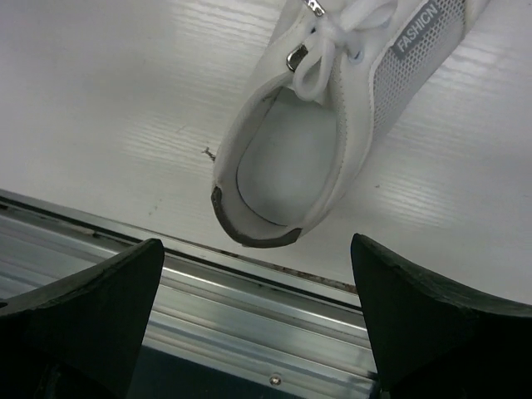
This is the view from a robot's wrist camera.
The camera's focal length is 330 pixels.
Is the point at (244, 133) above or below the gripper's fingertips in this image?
In the image, the point at (244, 133) is above the gripper's fingertips.
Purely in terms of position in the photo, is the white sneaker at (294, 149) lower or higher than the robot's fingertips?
The white sneaker at (294, 149) is higher in the photo.
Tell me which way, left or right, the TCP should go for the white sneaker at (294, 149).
My answer: right.
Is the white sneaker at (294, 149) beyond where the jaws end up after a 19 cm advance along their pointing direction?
no
